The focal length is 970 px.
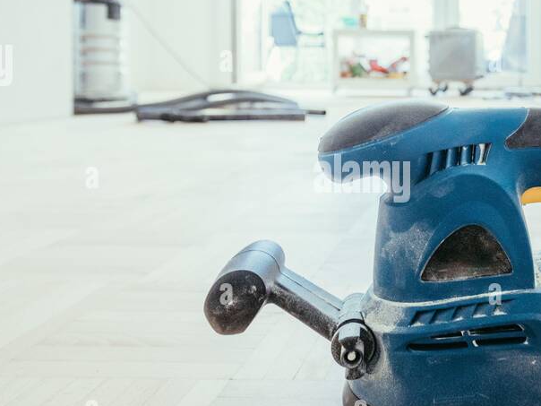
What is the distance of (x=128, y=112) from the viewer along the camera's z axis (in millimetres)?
5455

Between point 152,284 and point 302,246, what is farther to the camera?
point 302,246

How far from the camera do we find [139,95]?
7.29m

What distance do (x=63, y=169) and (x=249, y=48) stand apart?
5.95 metres

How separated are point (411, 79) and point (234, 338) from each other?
7.03 metres

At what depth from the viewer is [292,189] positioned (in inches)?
84.3

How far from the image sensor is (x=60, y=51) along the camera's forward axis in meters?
5.11

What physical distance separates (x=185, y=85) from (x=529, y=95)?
313 cm

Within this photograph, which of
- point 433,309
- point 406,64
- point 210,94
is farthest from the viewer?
point 406,64

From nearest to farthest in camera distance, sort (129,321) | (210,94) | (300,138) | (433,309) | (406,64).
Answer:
(433,309) < (129,321) < (300,138) < (210,94) < (406,64)

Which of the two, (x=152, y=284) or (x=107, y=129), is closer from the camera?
(x=152, y=284)

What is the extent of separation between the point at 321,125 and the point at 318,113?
15.1 inches

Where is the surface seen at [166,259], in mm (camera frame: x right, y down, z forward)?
(-145, 79, 1373)

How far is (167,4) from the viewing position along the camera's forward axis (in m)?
8.42

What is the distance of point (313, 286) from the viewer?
749mm

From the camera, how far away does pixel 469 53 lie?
7271mm

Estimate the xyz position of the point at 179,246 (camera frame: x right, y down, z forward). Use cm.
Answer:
(-14, 7, 148)

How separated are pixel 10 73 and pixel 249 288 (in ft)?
13.5

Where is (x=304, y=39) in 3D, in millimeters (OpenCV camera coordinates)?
(309, -1482, 8835)

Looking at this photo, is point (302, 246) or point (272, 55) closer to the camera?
point (302, 246)

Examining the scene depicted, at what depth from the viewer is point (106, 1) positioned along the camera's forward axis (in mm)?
5522

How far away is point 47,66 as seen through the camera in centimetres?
496

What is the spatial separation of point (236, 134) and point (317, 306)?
319 centimetres
